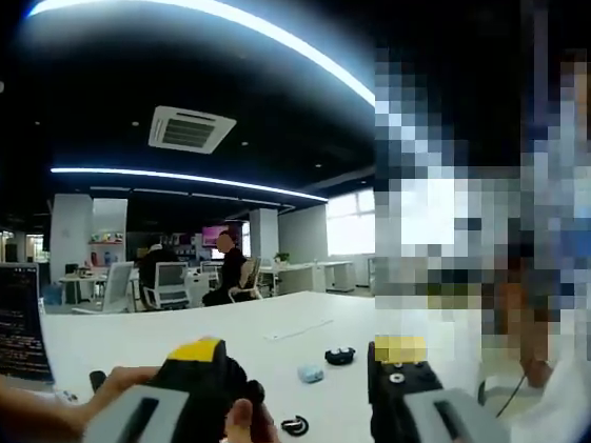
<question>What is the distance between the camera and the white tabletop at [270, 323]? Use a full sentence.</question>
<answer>The white tabletop at [270, 323] sits 81.4 centimeters from the camera.</answer>
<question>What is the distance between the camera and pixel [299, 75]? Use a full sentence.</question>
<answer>Pixel [299, 75] sits 184.7 centimeters from the camera.</answer>
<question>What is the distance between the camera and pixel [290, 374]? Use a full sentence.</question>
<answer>Pixel [290, 374] sits 41.9 centimeters from the camera.</answer>
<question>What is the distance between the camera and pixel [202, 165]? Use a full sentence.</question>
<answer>Pixel [202, 165] sits 357.6 centimeters from the camera.</answer>
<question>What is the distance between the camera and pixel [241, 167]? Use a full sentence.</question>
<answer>Pixel [241, 167] sits 391.9 centimeters from the camera.</answer>
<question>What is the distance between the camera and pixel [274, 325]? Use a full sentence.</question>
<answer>Pixel [274, 325] sits 78.1 centimeters from the camera.</answer>
